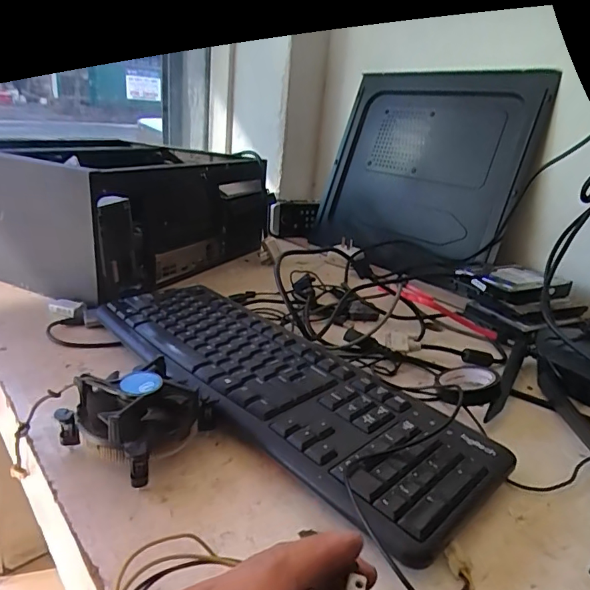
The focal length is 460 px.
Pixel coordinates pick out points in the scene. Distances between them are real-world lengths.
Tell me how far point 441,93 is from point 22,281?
67.7cm

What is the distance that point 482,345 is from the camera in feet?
1.92

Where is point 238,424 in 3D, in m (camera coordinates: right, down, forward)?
(-0.045, 0.105, 0.375)

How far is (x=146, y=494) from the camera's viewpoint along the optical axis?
0.32m

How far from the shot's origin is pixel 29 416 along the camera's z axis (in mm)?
365

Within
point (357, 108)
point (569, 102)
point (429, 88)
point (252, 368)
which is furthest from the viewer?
point (357, 108)

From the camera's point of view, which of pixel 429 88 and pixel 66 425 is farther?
pixel 429 88

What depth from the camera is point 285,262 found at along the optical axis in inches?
30.31

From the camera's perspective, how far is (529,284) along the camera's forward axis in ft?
2.02

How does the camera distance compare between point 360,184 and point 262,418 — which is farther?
point 360,184

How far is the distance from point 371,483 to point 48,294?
1.589 feet

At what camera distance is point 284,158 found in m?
0.93

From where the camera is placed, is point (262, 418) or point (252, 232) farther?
point (252, 232)

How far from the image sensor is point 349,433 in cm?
36.1

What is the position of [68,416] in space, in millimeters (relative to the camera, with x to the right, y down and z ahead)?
(-168, 90, 344)

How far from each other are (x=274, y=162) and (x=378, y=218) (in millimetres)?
229

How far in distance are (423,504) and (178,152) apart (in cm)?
68.8

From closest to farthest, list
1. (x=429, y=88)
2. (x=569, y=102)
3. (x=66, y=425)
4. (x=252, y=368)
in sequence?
(x=66, y=425) < (x=252, y=368) < (x=569, y=102) < (x=429, y=88)

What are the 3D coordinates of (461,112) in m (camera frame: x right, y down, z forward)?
(0.259, -0.284, 0.720)

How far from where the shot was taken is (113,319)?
508mm

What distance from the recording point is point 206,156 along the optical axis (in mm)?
790

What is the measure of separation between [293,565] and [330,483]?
0.15 metres

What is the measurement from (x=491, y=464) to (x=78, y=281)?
0.49 meters
